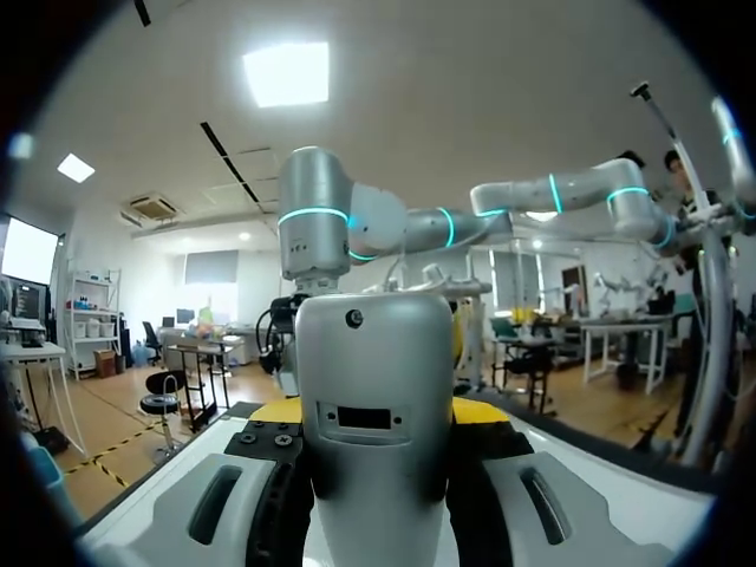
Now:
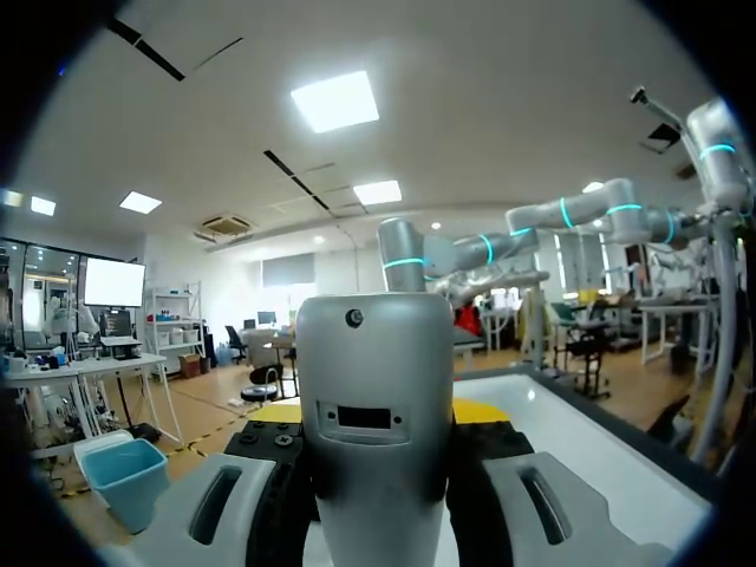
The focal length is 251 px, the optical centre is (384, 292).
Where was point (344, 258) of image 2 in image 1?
[269, 258]
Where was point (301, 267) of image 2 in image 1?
[225, 265]
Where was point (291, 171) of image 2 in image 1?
[224, 151]
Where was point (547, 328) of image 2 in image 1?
[483, 345]
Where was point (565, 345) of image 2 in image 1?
[503, 363]
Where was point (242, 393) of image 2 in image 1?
[142, 403]
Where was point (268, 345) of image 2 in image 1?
[174, 347]
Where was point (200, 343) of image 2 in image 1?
[116, 338]
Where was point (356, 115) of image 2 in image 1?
[306, 92]
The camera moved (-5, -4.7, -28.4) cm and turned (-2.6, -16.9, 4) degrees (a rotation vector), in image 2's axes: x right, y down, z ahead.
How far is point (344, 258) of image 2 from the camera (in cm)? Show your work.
Same point in image 1: (269, 258)
Lens distortion: too large to triangulate
Estimated depth ≈ 512.6 cm
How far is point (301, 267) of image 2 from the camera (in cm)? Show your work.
Same point in image 1: (225, 265)
Lens distortion: too large to triangulate
Estimated depth ≈ 520.8 cm
